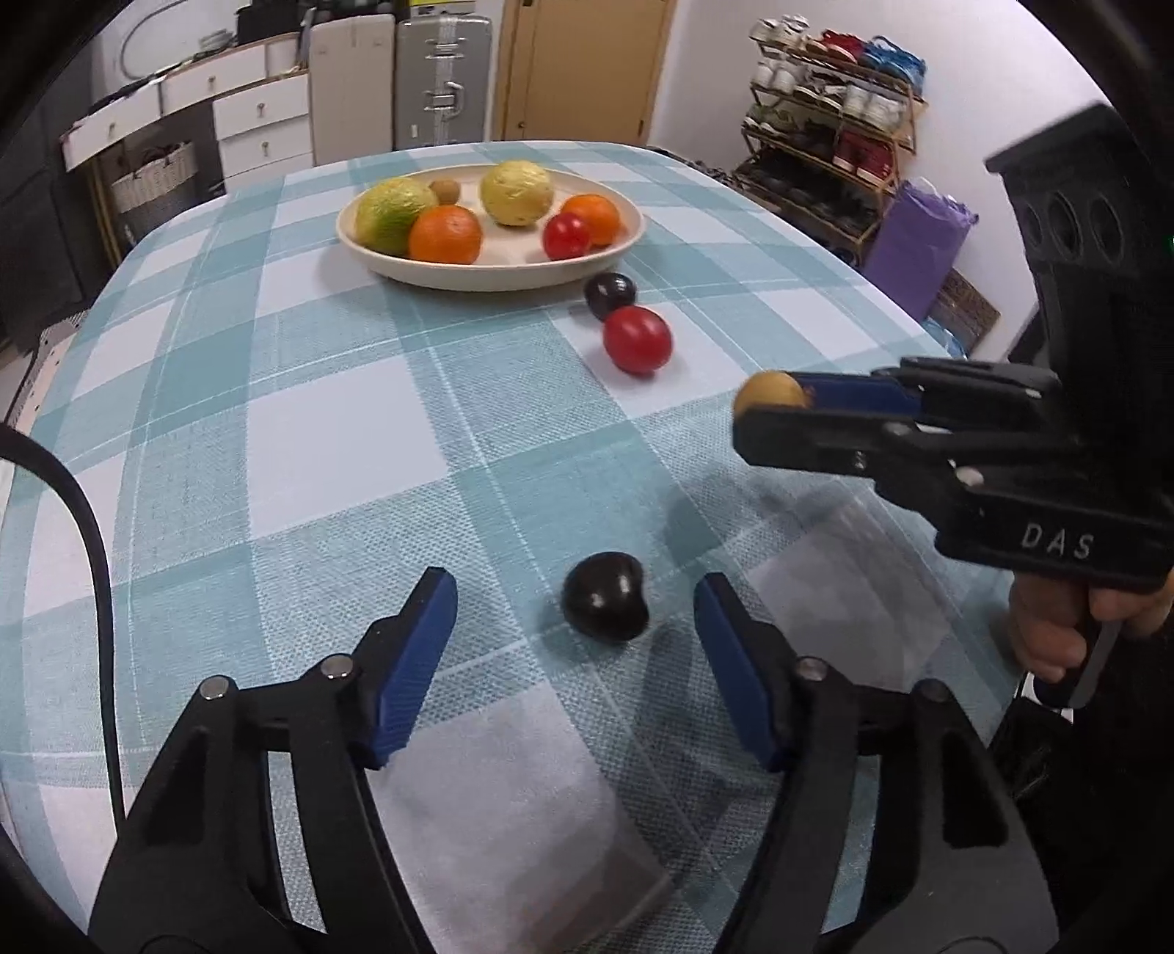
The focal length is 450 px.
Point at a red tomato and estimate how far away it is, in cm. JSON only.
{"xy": [637, 339], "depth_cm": 18.1}
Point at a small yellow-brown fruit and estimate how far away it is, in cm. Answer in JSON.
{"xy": [768, 385], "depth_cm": 12.9}
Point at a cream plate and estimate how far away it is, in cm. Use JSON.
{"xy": [495, 269], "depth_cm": 19.2}
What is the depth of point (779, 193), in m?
1.377
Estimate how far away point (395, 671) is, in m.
0.074
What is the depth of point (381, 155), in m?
0.409
